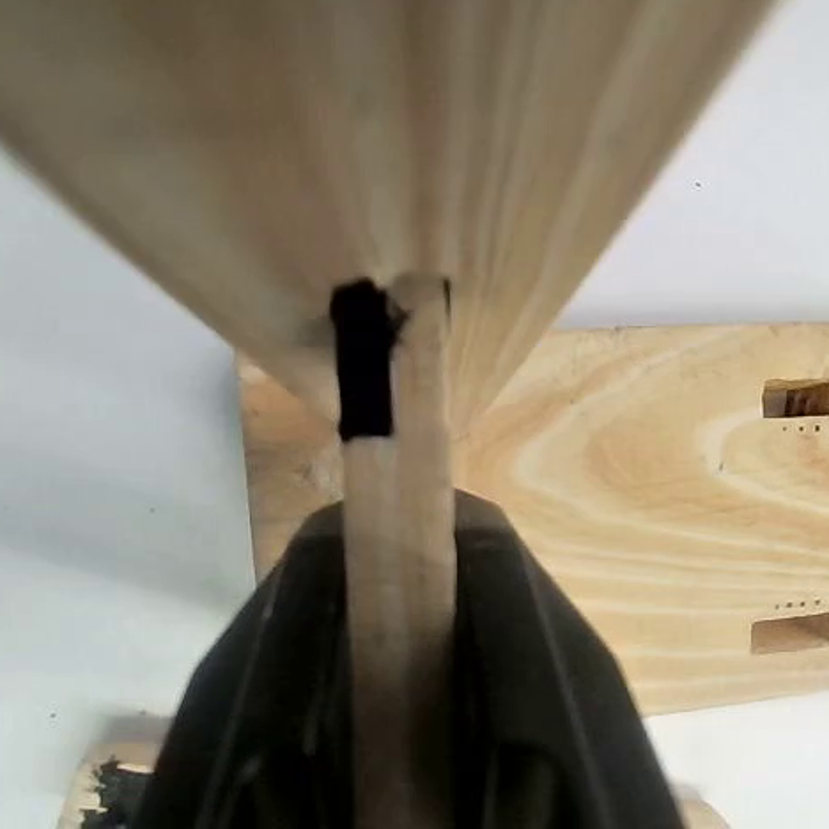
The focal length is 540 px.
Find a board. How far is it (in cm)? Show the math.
Location: (686, 473)
Edge pixels: (689, 328), (697, 705)
Size in pixels = √((697 - 689)² + (705 - 328)²) = 377 px
True size ≈ 10.7 cm
Distance = focal length × true size / size in pixels = 540 × 10.7 / 377 = 15.3 cm
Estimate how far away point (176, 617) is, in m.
0.17
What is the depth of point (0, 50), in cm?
7.7
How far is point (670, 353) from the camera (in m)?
0.14
